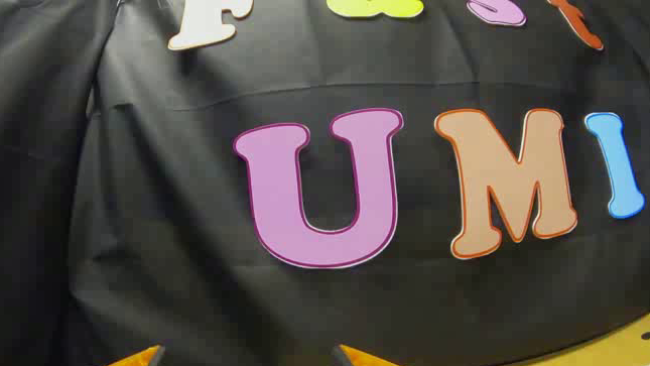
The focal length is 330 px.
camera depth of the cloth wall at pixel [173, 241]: 546 millimeters.
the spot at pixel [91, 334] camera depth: 468 millimeters.
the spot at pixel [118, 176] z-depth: 566 millimeters.
